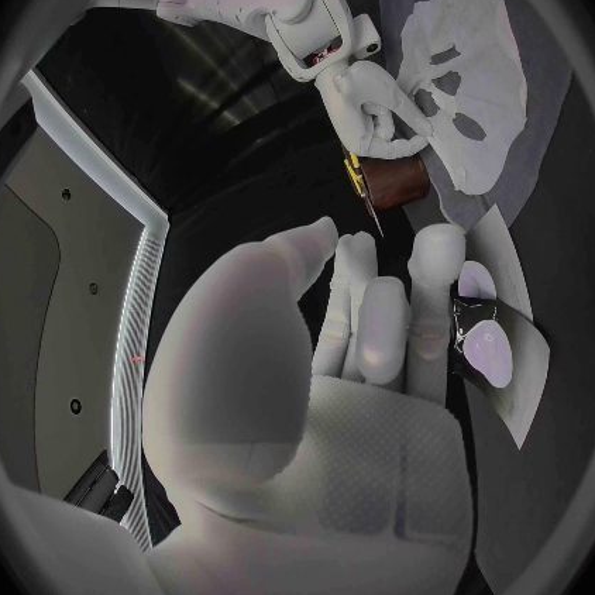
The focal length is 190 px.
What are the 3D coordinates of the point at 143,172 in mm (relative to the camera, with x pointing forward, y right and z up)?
(1024, -1164, 736)

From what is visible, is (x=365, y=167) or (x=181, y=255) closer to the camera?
(x=365, y=167)

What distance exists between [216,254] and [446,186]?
40.54 inches

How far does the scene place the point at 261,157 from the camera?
1.07 meters

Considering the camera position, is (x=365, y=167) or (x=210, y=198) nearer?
(x=365, y=167)

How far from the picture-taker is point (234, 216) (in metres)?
1.01

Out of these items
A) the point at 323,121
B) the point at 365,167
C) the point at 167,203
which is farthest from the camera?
the point at 167,203

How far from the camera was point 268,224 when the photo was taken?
2.944 feet

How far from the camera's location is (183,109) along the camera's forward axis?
81.9 cm

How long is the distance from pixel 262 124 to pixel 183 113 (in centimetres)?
52.3

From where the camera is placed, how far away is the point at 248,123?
101.2 centimetres

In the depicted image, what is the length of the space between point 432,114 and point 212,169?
4.620 feet

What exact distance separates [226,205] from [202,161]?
1.325 feet

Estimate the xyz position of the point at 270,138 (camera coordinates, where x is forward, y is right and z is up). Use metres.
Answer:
(1.091, -0.186, 0.846)

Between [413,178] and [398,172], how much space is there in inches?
1.12

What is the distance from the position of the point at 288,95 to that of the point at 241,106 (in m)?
0.30

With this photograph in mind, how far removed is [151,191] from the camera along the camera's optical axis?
3.800ft

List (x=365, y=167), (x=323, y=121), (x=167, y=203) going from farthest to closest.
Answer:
(x=167, y=203) → (x=323, y=121) → (x=365, y=167)

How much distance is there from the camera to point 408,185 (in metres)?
0.27

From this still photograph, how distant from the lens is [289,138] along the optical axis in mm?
1017

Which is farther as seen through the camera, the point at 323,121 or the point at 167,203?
the point at 167,203

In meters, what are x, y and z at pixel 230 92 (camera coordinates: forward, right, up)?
(0.834, -0.404, 0.976)

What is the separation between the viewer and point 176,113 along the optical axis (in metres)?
0.82
